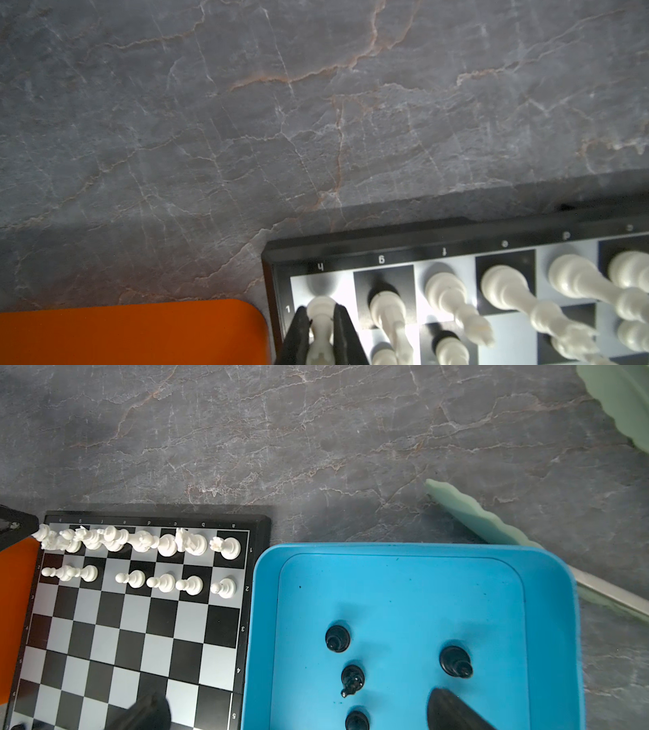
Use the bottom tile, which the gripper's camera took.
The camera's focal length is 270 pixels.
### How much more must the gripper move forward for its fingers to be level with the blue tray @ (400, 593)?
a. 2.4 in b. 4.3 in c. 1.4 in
b. 4.3 in

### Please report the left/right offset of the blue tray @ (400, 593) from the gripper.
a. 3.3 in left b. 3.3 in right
b. 3.3 in right

